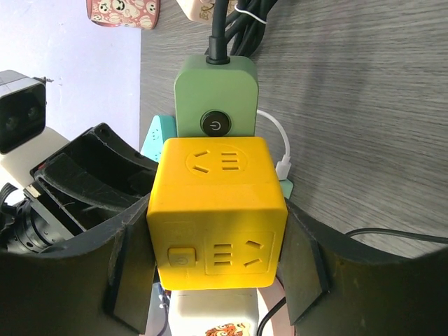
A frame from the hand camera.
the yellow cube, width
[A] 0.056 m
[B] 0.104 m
A
